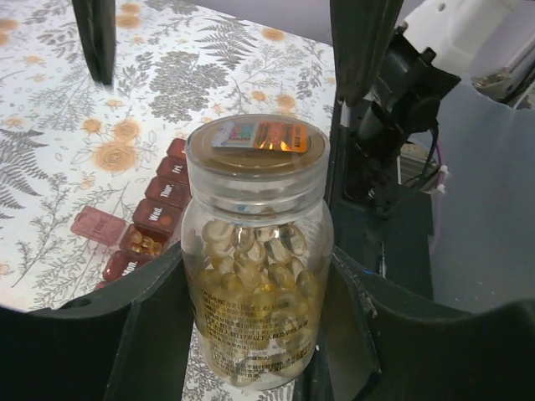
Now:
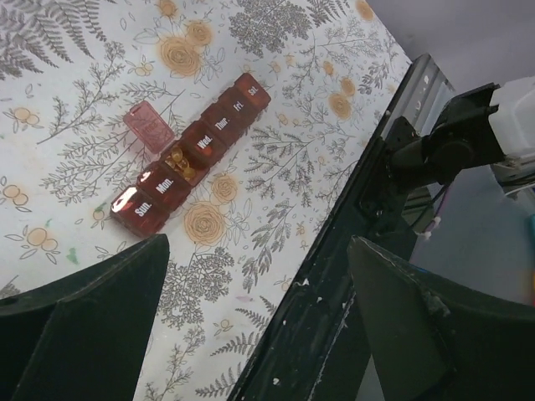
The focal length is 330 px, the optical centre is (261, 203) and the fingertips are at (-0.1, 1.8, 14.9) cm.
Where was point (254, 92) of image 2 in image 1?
[188, 150]
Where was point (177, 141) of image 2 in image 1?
[132, 226]
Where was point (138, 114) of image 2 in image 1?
[84, 220]
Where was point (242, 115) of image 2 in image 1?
[185, 174]
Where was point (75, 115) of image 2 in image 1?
[38, 248]
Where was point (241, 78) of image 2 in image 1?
[172, 145]
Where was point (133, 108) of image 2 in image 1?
[76, 218]
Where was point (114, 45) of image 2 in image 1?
[56, 177]
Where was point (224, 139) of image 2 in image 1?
[176, 202]
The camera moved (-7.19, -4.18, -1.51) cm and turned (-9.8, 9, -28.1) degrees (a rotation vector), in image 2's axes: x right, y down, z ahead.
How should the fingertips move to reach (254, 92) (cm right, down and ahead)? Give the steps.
Match in image 1: (188, 150)
Lens distortion: small
With the camera's turn undone = (188, 150) rotated by (9.8, -9, 28.1) degrees = (180, 44)
Shift in x = 180 - 254 = -74 px
Pixels from centre = 180 - 261 = -81 px
Depth = (focal length * move right - pixels from centre * move ahead) / shift = (330 * (-7.19) - (-81) * (-1.51)) / (-74) = (-2372.7 - 122.31) / (-74) = -2495.01 / (-74) = 33.7 cm
Right of the camera = (x - centre x) * depth / focal length = (254 - 261) * 33.7 / 330 = -0.7 cm
Down from the camera = (y - centre y) * depth / focal length = (92 - 203) * 33.7 / 330 = -11.3 cm
From the fingertips = (right, down, depth) - fingertips = (-0.7, -11.3, 33.7) - (-0.1, 1.8, 14.9) = (-0.6, -13.1, 18.8) cm
Between the fingers? no
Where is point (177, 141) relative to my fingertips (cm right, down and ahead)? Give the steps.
Match in image 1: (132, 226)
Lens distortion: small
With the camera's turn undone = (132, 226) rotated by (9.8, -9, 28.1) degrees = (86, 88)
Shift in x = 86 - 177 = -91 px
Pixels from centre = 86 - 261 = -175 px
Depth = (focal length * move right - pixels from centre * move ahead) / shift = (330 * (-7.19) - (-175) * (-1.51)) / (-91) = (-2372.7 - 264.25) / (-91) = -2636.95 / (-91) = 29.0 cm
Right of the camera = (x - centre x) * depth / focal length = (177 - 261) * 29.0 / 330 = -7.4 cm
Down from the camera = (y - centre y) * depth / focal length = (141 - 203) * 29.0 / 330 = -5.4 cm
From the fingertips = (right, down, depth) - fingertips = (-7.4, -5.4, 29.0) - (-0.1, 1.8, 14.9) = (-7.3, -7.2, 14.1) cm
Between the fingers? no
